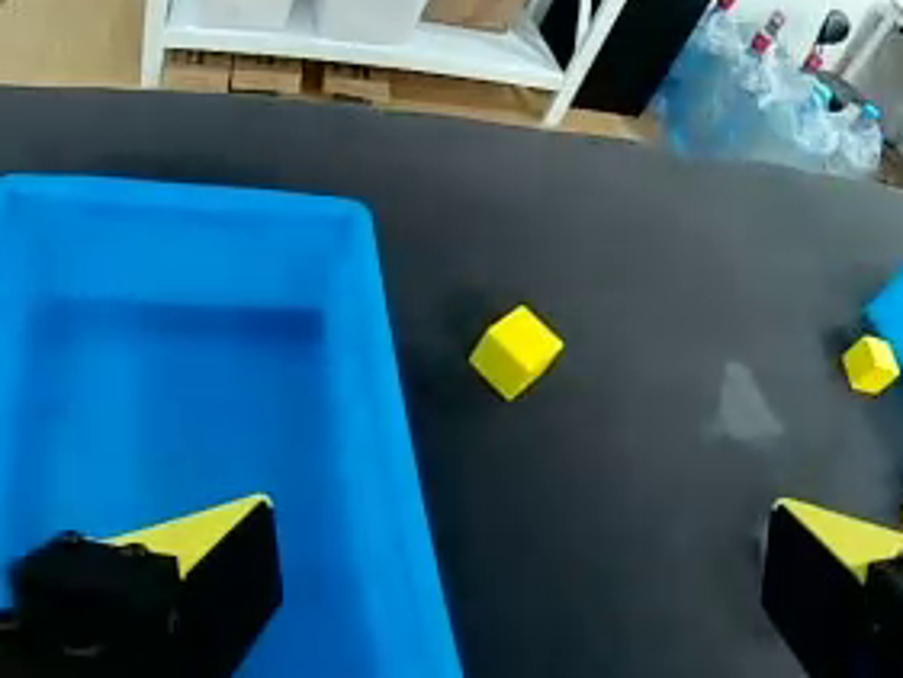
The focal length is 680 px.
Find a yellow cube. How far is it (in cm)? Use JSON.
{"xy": [522, 345], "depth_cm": 33.0}
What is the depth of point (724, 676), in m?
0.276
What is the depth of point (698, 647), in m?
0.283
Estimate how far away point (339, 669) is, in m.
0.220
